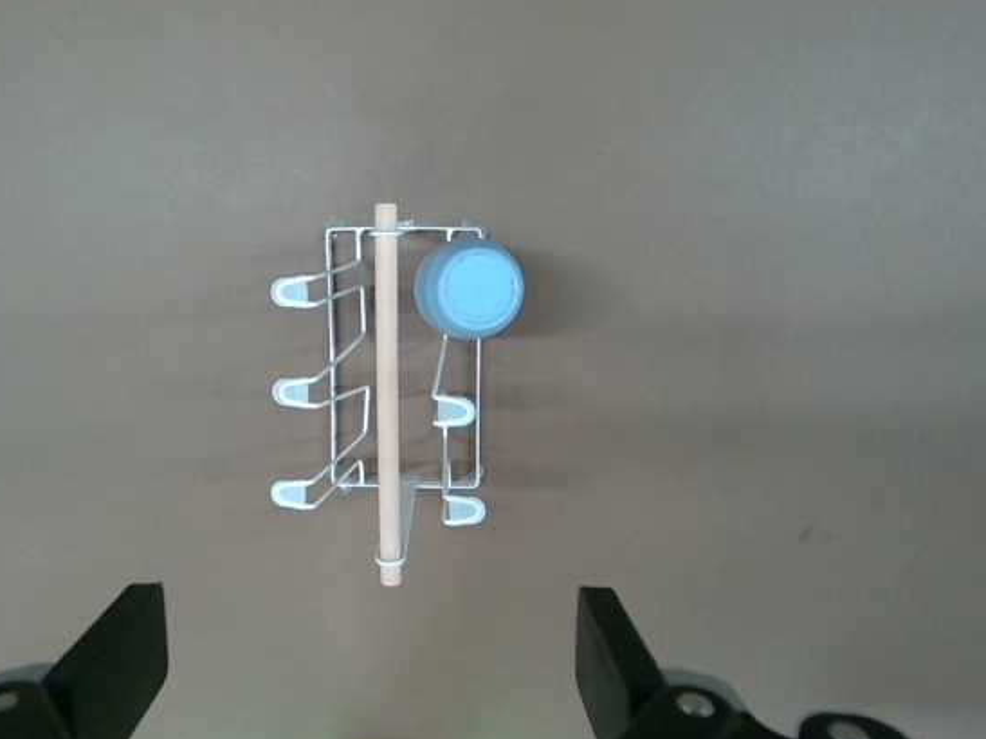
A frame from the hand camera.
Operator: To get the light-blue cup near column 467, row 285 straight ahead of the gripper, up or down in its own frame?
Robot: It's up in the gripper's frame.
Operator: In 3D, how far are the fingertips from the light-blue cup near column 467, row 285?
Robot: 30 centimetres in a straight line.
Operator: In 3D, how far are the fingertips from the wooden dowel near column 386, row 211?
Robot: 30 centimetres in a straight line.
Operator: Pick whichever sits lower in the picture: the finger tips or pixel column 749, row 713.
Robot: Pixel column 749, row 713 is lower in the picture.
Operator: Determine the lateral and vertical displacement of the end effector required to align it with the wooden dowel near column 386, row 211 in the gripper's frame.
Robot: Move 1 centimetre to the left and 13 centimetres up.
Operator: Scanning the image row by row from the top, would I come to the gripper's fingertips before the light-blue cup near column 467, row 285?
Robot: No.
